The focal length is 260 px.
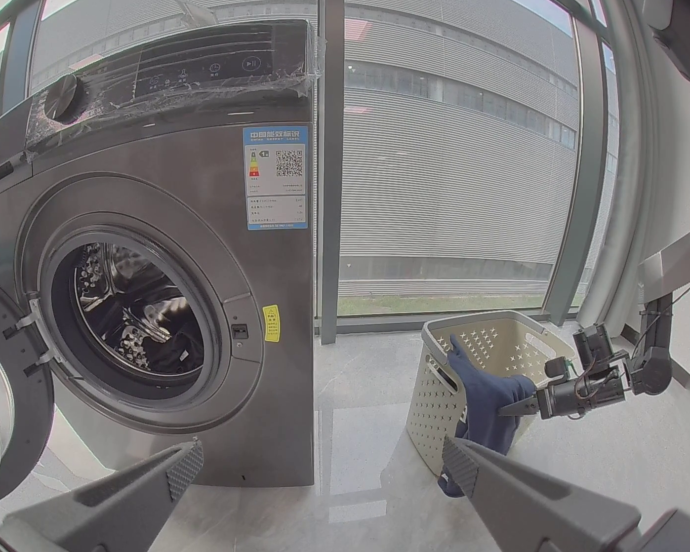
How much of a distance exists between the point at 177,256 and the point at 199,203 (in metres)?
0.075

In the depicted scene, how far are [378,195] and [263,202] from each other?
2.942ft

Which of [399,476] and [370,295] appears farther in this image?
[370,295]

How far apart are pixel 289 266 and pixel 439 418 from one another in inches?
19.17

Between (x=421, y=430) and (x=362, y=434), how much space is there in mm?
176

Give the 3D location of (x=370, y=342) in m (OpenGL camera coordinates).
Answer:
(0.117, -0.299, -1.139)

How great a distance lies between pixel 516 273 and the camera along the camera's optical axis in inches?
54.86

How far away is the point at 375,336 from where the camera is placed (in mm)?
1185

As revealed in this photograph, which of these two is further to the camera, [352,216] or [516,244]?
[516,244]

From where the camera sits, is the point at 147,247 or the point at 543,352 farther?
the point at 543,352

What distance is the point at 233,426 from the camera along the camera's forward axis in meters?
0.371

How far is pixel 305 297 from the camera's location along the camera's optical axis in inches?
12.31

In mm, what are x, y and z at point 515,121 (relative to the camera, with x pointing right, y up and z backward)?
(854, 789, -1076)

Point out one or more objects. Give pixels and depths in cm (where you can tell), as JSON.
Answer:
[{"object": "grey washing machine", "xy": [170, 233], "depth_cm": 26.6}, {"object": "drum", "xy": [141, 316]}, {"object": "basket", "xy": [496, 351], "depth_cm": 72.7}]

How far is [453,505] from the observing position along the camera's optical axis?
451mm

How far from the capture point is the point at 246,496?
1.453ft

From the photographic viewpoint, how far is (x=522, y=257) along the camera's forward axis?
1.364m

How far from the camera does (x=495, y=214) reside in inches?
48.56
